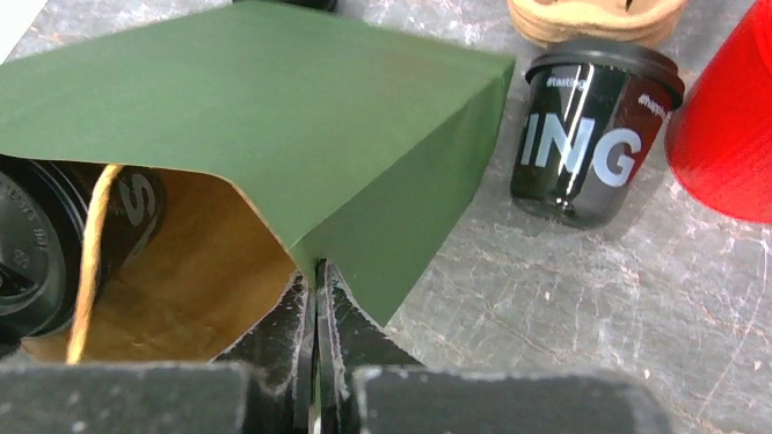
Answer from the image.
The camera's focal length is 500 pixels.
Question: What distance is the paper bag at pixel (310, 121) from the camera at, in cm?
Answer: 19.1 centimetres.

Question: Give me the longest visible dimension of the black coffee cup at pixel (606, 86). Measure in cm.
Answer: 10.7 centimetres.

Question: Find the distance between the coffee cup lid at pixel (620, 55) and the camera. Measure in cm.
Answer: 28.0 centimetres.

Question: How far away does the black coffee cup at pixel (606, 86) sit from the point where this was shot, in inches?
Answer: 11.2 inches.

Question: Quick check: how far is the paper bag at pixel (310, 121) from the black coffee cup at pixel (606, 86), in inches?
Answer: 7.7 inches.

